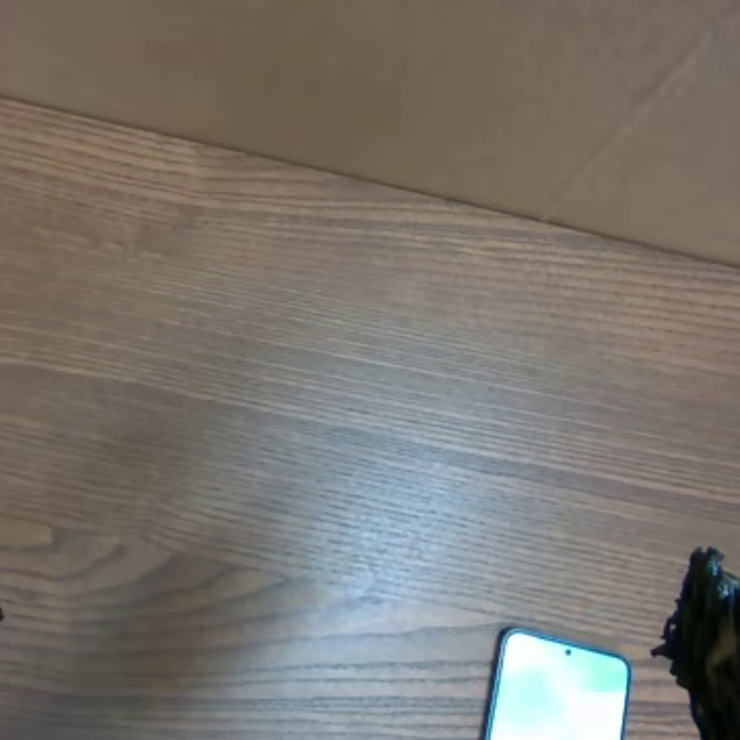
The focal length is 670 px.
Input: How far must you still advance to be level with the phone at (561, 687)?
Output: 18.6 cm
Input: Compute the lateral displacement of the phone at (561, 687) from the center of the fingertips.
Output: 13.9 cm right
